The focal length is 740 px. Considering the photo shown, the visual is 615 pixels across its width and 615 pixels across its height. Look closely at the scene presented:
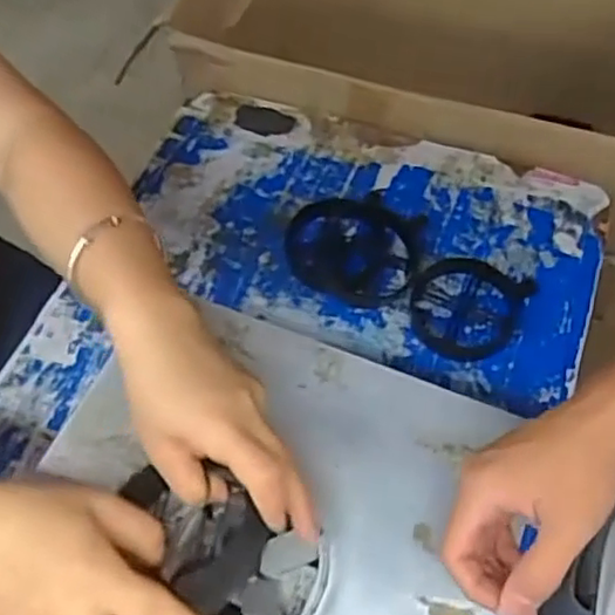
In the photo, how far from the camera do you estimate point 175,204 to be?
79.9cm

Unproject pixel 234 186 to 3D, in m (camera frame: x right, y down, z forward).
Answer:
(-0.078, -0.132, 0.802)

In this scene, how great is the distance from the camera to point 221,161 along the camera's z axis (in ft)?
2.71

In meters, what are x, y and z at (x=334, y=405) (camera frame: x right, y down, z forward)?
(0.019, 0.065, 0.508)

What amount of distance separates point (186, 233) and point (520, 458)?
0.48 meters

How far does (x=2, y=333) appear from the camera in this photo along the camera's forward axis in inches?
37.08

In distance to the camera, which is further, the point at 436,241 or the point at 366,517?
the point at 436,241

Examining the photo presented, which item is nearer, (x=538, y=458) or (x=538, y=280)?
(x=538, y=458)

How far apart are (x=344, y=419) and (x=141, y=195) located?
42.3 cm

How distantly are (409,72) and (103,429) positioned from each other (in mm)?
875

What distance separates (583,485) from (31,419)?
1.621 feet

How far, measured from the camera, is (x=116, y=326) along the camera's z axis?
45.1cm

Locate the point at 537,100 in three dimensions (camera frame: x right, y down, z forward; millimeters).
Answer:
(392, -354, 1213)

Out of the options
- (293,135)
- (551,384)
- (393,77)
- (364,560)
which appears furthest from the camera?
(393,77)

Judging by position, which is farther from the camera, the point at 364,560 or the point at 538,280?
the point at 538,280

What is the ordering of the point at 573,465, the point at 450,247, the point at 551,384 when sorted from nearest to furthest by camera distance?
the point at 573,465 → the point at 551,384 → the point at 450,247

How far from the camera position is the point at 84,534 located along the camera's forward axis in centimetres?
39.4

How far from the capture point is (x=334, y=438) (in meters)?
0.49

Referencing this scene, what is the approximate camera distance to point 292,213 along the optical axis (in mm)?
783

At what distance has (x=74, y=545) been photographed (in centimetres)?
38.8

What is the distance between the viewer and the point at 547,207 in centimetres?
76.3

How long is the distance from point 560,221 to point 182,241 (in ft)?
1.29

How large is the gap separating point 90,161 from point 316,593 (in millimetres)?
322
